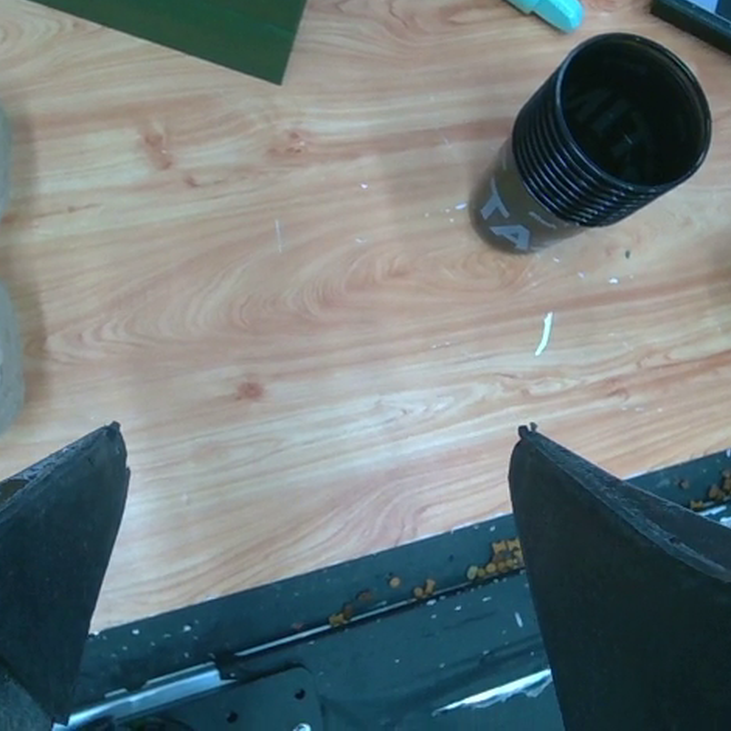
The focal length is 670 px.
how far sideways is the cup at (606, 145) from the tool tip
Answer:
16.8 cm right
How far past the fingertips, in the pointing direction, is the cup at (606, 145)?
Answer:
27.0 cm
